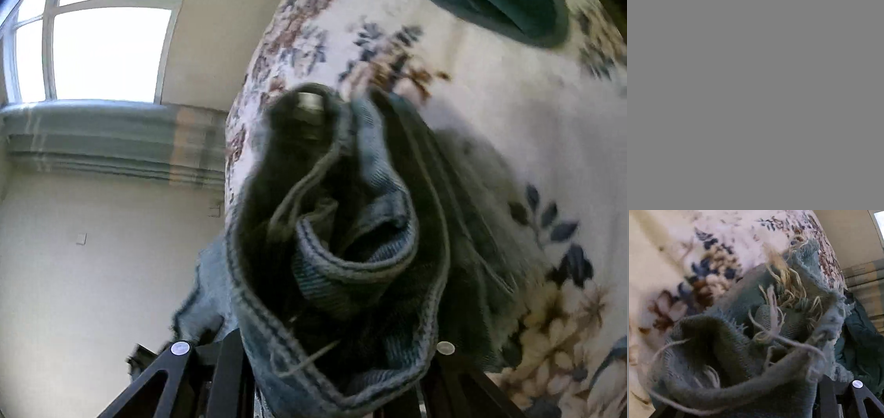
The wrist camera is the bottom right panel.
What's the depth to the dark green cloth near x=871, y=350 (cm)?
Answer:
Approx. 53.4 cm.
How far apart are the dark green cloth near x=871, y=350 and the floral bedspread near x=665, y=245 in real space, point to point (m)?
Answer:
Approx. 0.868 m.
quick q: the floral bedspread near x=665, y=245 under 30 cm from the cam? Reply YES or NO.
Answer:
YES.
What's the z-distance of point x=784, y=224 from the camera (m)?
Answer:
Approx. 0.477 m.
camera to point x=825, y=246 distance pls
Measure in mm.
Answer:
Approx. 864 mm.
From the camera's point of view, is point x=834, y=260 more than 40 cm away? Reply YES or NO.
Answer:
YES.
